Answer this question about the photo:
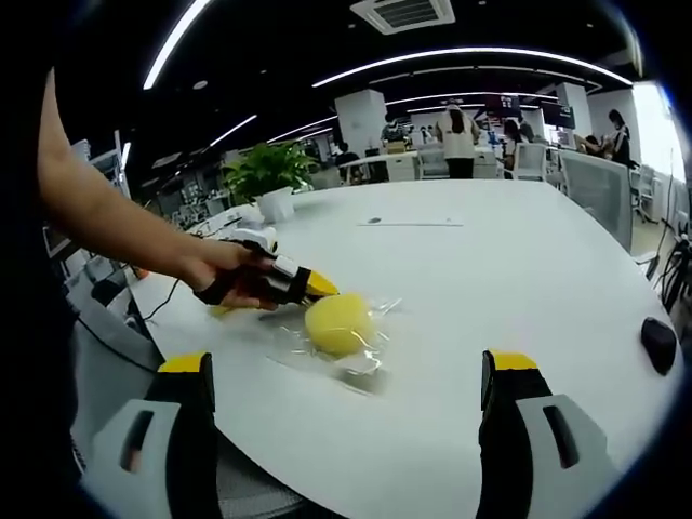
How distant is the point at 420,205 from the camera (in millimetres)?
699

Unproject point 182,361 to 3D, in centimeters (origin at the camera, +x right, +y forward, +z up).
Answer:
(-7.9, 7.9, -5.1)

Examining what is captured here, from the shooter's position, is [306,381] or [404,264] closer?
[306,381]

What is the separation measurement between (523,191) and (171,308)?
119.5cm

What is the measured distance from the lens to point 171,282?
593 millimetres

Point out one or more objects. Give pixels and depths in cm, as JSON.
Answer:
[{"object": "white tabletop", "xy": [508, 270], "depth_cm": 31.0}]

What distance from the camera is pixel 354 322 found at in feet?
0.816

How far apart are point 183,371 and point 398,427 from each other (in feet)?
0.590

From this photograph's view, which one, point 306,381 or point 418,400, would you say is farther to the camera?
point 306,381

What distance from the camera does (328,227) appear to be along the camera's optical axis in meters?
0.690

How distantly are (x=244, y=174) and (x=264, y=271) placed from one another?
64.3cm

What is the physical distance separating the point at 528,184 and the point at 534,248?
2.130 ft

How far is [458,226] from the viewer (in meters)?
0.504

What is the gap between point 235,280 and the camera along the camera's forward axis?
0.293 m

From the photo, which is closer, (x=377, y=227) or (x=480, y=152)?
(x=377, y=227)

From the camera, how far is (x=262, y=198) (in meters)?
0.829

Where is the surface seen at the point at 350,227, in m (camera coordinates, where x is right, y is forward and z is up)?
(0.009, 0.646, 0.080)

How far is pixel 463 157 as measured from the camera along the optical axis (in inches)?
87.42
